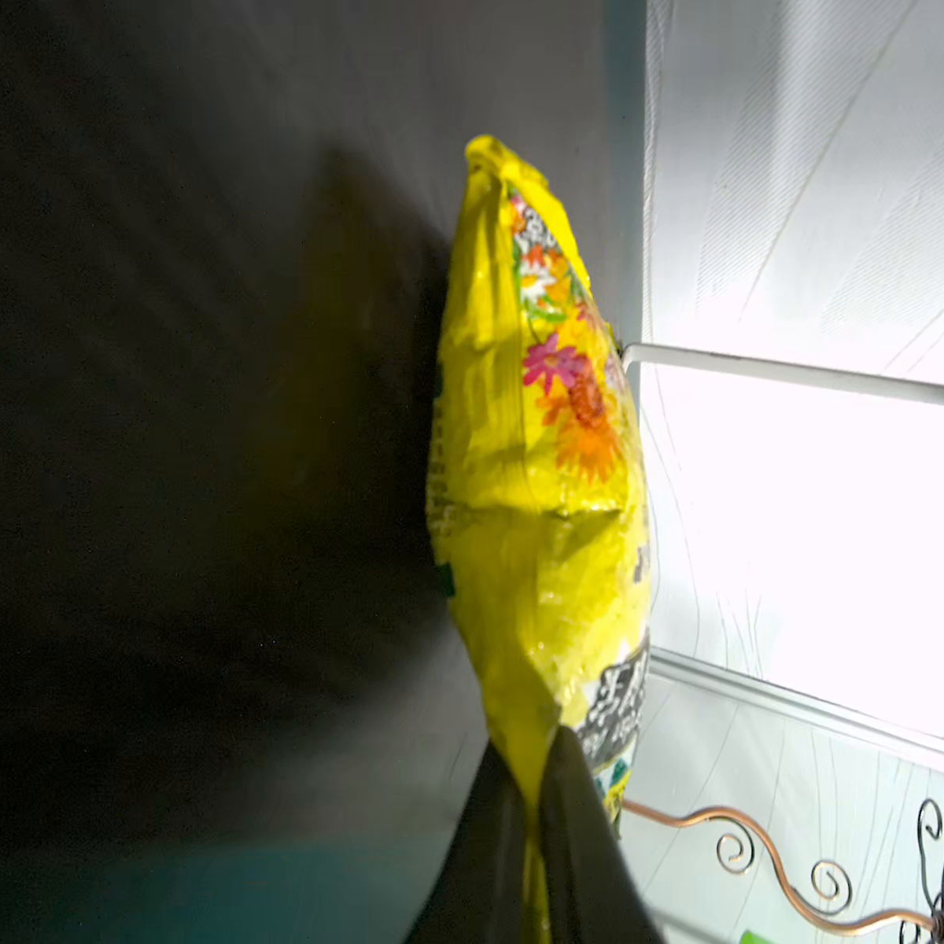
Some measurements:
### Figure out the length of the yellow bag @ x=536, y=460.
Somewhere around 8.9cm.

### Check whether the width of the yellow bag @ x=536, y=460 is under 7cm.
yes

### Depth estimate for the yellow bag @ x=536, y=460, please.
The depth is 8.0cm.

